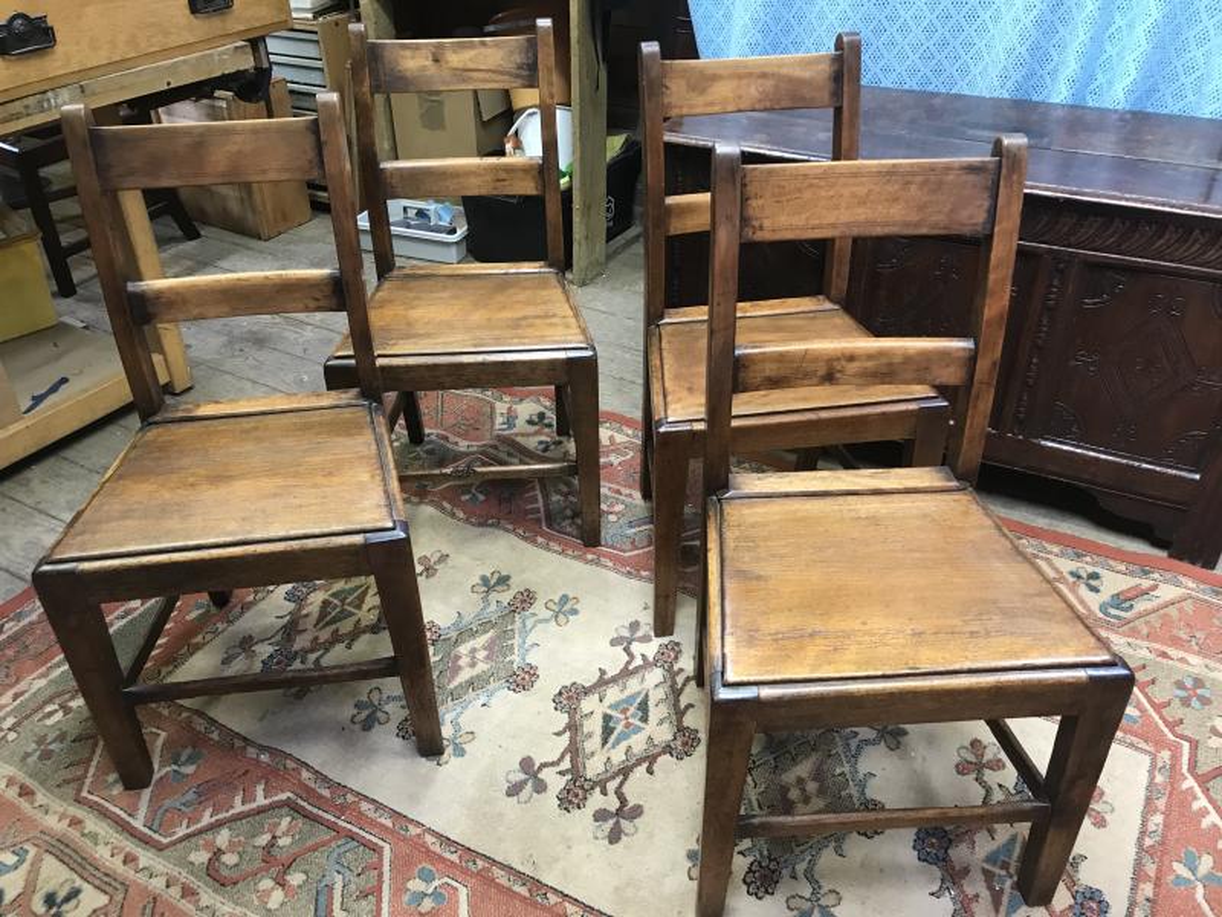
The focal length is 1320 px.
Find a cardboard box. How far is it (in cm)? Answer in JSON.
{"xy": [242, 199], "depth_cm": 344.2}
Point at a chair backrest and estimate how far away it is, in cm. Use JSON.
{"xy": [869, 217], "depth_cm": 169.4}
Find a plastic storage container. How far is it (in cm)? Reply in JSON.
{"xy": [527, 216], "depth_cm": 311.3}
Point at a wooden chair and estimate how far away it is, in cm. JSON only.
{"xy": [235, 448], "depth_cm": 190.4}
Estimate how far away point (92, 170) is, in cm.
182.4
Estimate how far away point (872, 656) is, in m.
1.601
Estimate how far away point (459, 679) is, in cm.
208.5
